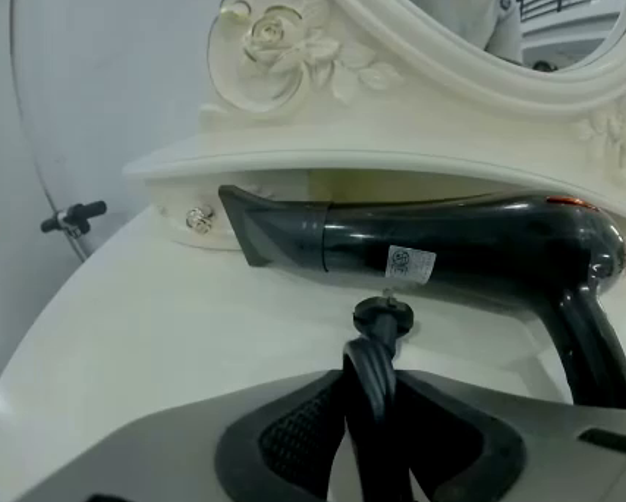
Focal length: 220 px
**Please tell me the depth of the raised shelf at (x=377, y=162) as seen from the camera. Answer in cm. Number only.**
13.5

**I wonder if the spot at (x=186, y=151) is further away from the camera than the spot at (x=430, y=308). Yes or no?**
Yes

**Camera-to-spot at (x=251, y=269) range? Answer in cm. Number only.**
19.3

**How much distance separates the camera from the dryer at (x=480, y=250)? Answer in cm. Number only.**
9.6

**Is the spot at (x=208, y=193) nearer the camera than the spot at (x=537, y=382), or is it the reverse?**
spot at (x=537, y=382)

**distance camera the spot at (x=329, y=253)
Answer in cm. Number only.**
13.4

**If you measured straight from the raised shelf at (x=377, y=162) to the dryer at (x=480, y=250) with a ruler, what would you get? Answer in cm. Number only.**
8.5

